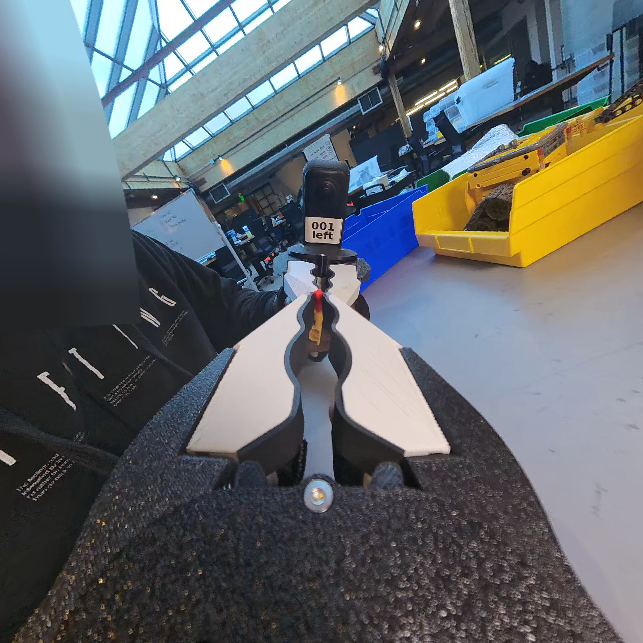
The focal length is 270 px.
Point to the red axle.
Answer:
[317,295]

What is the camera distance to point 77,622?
0.124ft

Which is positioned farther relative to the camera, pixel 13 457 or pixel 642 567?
pixel 13 457

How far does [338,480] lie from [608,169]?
0.432 metres

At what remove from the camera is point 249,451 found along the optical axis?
0.063 meters

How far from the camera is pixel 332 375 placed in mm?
328

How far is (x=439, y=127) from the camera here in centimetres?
292.5

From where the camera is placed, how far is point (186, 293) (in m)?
0.415

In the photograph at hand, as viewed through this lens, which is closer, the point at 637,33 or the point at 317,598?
the point at 317,598

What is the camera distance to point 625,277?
0.246 m

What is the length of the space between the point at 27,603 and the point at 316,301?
0.222m

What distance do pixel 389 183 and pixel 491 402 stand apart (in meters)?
2.296

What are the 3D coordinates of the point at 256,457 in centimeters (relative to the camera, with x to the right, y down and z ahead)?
(-1.6, 3.3, 6.5)

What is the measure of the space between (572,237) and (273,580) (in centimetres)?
44.7

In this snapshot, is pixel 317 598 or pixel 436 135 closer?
pixel 317 598

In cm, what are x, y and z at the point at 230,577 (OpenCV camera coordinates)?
(-1.4, 4.0, 4.2)

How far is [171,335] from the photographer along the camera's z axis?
330 mm

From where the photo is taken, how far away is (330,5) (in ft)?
12.452
